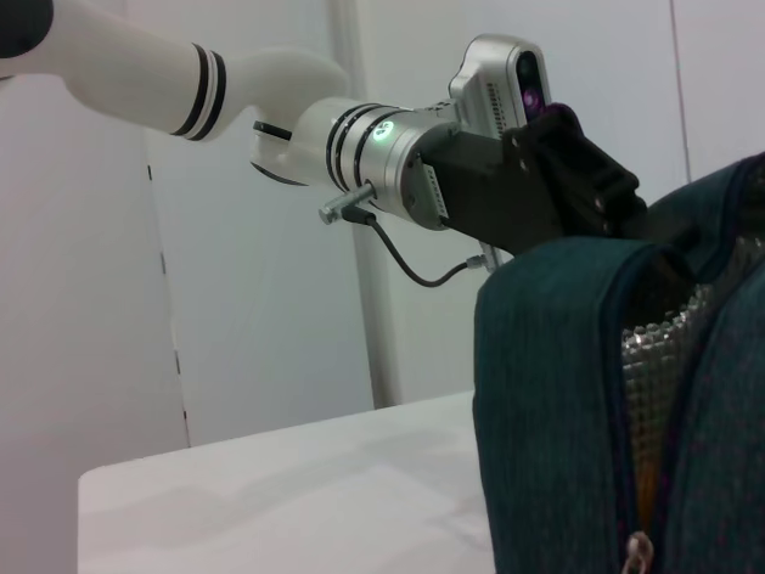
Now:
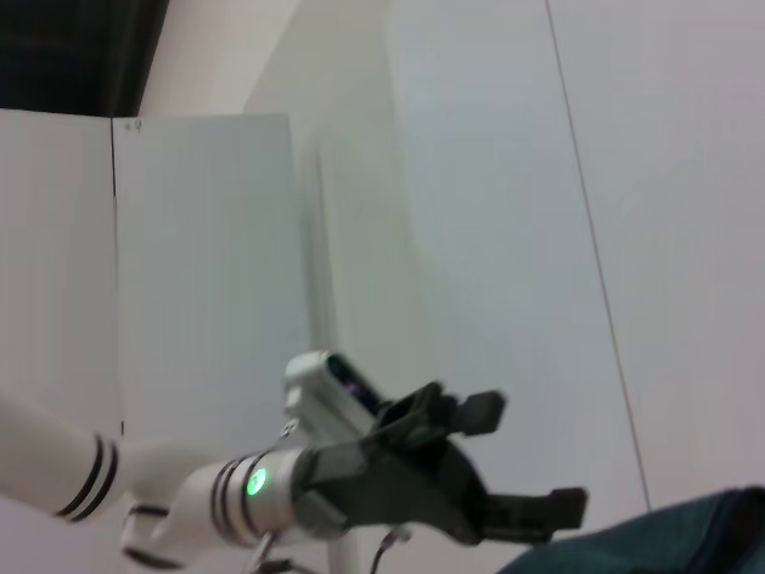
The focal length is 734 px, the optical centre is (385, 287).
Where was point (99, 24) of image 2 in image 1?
out of view
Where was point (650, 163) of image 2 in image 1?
out of view
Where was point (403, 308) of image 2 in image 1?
[435, 17]
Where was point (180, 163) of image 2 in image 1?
out of view
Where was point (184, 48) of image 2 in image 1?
out of view
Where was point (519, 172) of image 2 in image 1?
out of view
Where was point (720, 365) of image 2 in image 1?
out of view
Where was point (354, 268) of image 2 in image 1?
out of view
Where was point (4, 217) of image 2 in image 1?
out of view
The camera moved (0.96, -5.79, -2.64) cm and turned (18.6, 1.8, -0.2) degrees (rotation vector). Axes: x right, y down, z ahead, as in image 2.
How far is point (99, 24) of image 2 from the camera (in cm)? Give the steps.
Match in image 1: out of view, so can't triangulate
Estimated depth ≈ 331.8 cm
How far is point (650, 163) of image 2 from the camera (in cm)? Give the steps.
Match in image 1: out of view, so can't triangulate
Estimated depth ≈ 69.2 cm
